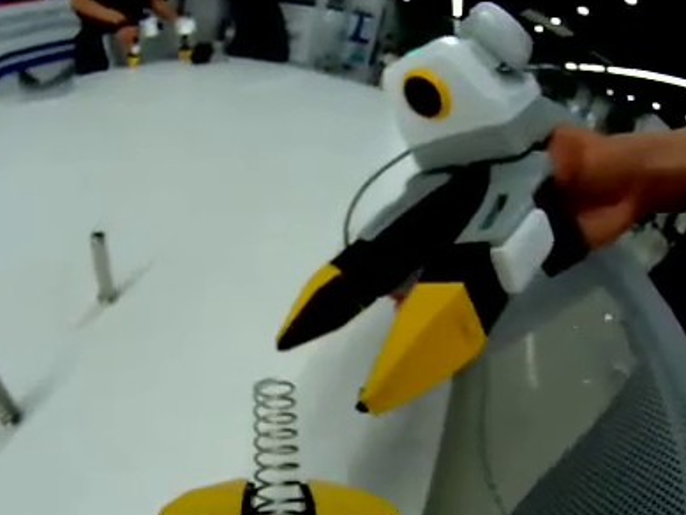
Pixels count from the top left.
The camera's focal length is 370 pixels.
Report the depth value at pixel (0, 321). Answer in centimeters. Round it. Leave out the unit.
19

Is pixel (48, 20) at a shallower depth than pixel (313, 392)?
no

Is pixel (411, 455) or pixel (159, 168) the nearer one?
pixel (411, 455)

